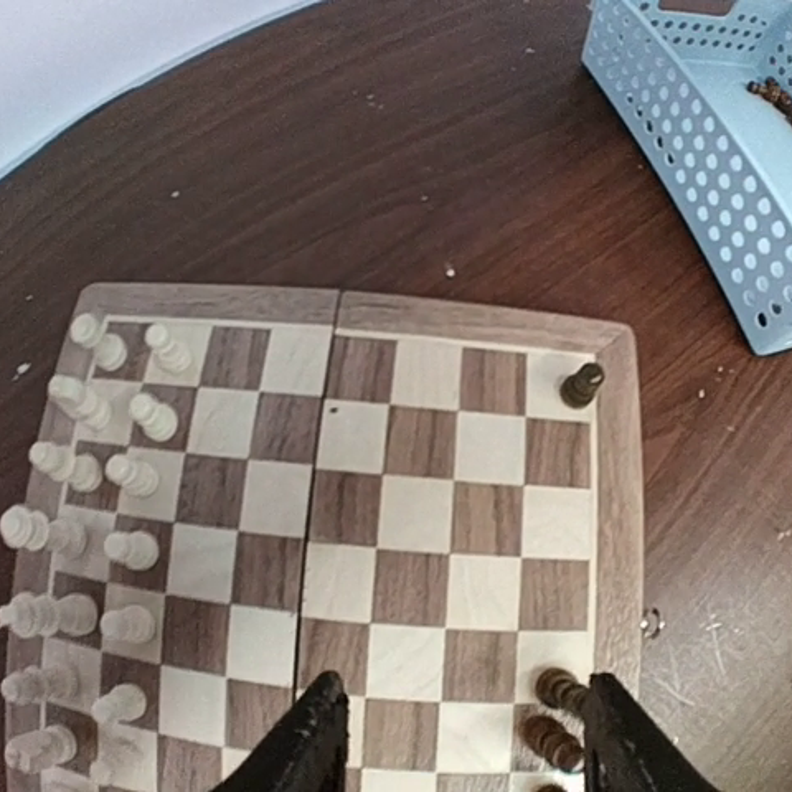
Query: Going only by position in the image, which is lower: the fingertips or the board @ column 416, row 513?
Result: The fingertips.
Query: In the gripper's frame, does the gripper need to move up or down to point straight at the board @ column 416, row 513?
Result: Down.
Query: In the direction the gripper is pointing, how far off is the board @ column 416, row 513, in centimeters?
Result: Around 12.4 cm.
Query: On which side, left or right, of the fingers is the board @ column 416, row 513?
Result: Left.
